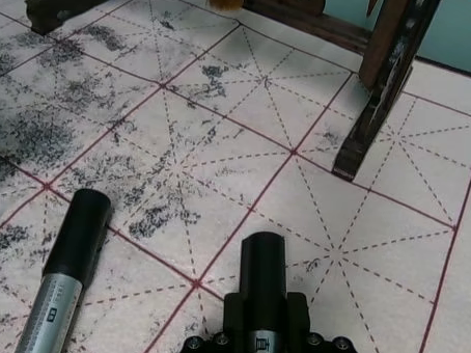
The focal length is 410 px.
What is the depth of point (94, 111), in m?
0.258
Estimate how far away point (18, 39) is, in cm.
30.2
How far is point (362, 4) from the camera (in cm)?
29.7
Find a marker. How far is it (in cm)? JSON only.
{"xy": [68, 269], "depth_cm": 17.5}
